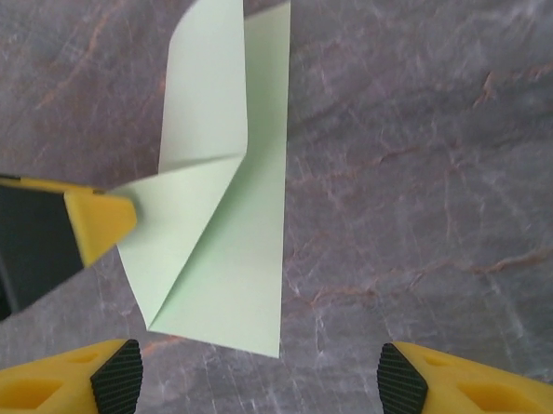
Q1. What is the distance that the fingertips are from the sheet at (228, 252) (centimetres)? Leave out the unit.
A1. 11.3

